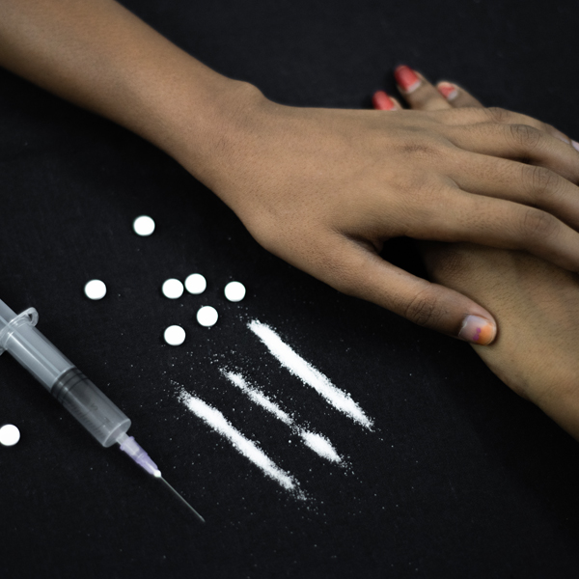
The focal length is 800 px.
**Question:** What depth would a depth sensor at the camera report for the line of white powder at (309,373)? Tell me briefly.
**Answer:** The depth is 11.7 inches.

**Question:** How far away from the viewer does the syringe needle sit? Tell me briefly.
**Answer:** That's 11.0 inches.

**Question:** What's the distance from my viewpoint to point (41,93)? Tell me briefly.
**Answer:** Close to 12.9 inches.

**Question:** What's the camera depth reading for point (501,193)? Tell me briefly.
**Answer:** Around 11.4 inches.

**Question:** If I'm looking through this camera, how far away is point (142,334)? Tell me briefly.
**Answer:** It's roughly 11.7 inches from the lens.

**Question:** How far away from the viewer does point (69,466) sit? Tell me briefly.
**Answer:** 11.0 inches, roughly.

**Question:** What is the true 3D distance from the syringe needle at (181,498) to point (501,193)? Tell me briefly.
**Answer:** It's about 6.2 inches.

